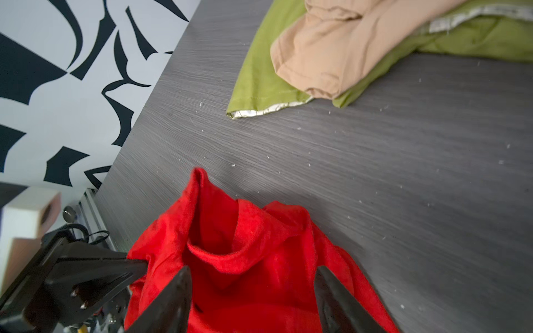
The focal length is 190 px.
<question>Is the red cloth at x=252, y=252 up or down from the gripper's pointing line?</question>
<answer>down</answer>
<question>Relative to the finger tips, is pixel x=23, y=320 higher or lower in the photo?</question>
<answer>Lower</answer>
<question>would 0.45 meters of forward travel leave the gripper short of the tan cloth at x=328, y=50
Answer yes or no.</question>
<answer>No</answer>
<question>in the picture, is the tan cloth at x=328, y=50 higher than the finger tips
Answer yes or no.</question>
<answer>Yes</answer>
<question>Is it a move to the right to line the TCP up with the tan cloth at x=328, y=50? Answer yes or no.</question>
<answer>Yes</answer>
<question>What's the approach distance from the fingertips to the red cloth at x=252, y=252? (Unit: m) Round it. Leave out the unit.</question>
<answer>0.05</answer>
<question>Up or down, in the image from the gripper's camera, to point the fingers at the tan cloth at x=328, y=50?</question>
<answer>up</answer>
